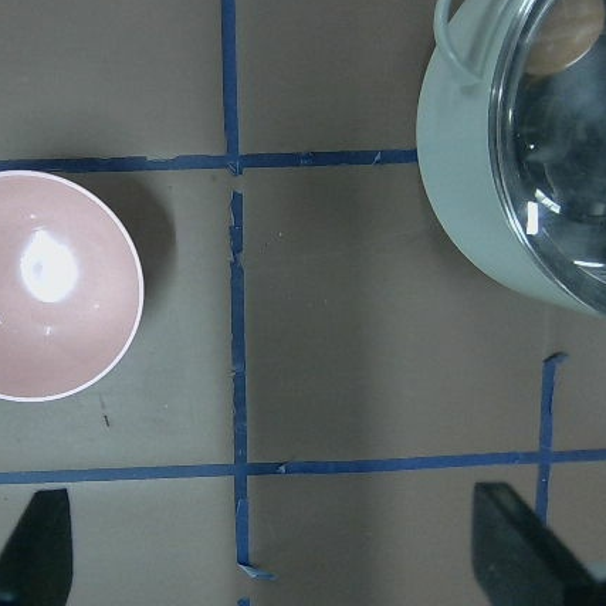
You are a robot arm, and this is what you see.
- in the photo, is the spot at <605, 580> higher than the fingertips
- no
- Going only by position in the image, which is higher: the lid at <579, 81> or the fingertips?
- the lid at <579, 81>
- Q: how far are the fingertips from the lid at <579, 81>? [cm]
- 38.6 centimetres
